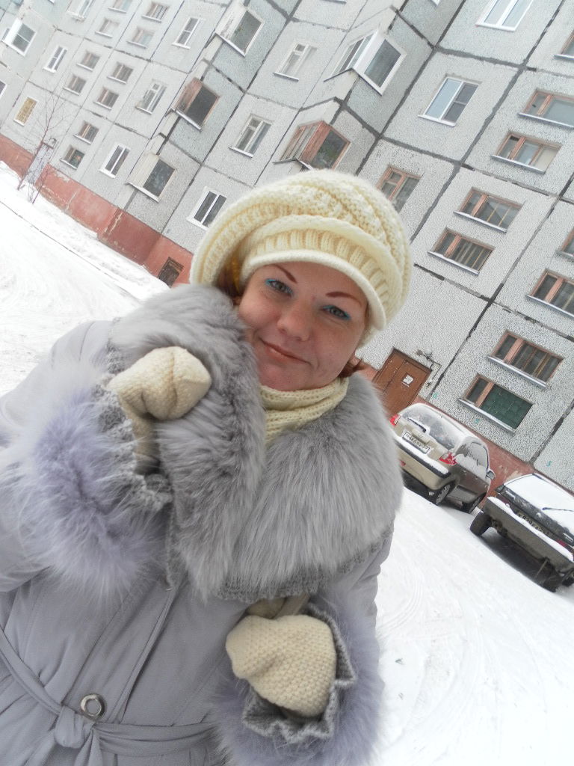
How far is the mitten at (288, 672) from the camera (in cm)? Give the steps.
Endpoints: (227, 653), (336, 653)
Physical size: about 10.8 cm
Apparent size = 336 - 227 = 109 px
Focal length: about 620 px
Distance from the camera = focal length * physical size / apparent size = 620 * 10.8 / 109 = 61.4 cm
